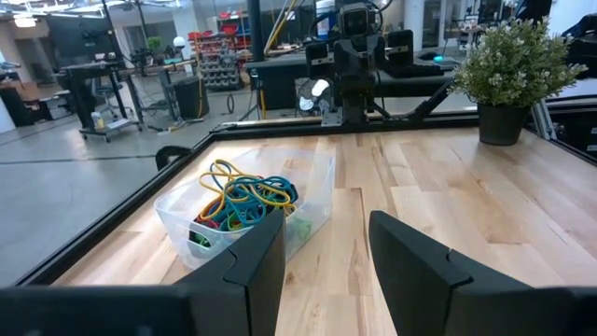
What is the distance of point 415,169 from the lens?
0.390 meters

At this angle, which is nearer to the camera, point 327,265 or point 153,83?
point 327,265

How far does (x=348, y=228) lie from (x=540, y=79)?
0.396m

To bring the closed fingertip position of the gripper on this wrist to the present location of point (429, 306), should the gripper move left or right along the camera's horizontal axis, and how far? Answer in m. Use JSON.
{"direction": "right", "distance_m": 0.018}

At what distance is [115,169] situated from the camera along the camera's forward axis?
2.348m

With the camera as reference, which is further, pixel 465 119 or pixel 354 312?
pixel 465 119

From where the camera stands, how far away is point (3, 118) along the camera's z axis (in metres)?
3.291

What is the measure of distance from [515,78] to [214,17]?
3596mm

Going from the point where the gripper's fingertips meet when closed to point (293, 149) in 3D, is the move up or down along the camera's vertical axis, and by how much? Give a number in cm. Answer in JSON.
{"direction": "up", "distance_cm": 5.2}

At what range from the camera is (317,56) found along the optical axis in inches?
20.06

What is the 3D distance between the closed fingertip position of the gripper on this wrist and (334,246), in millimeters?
188

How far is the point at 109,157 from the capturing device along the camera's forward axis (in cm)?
254.9

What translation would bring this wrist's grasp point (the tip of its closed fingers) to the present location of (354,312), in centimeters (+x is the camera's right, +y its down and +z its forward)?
(3.1, 8.8, 11.8)

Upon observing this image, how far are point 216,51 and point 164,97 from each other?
0.804m

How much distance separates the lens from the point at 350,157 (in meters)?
0.435

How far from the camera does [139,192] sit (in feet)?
1.315

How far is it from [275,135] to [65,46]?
3.558 meters

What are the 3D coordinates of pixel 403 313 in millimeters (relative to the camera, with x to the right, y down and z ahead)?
(27, 38, 80)

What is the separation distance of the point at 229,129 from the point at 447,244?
438 mm

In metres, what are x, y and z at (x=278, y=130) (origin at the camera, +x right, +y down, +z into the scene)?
(-0.041, -0.073, 0.542)

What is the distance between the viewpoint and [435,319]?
6.4 centimetres

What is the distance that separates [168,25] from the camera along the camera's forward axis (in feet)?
10.987

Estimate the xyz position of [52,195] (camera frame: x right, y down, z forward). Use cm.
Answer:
(-174.7, 17.2, 210.0)

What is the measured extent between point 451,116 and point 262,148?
33.8cm

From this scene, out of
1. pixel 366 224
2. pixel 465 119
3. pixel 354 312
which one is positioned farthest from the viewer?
pixel 465 119

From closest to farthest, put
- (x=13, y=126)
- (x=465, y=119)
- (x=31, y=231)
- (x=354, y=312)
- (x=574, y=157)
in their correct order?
1. (x=354, y=312)
2. (x=574, y=157)
3. (x=465, y=119)
4. (x=31, y=231)
5. (x=13, y=126)

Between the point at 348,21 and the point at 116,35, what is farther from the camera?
the point at 116,35
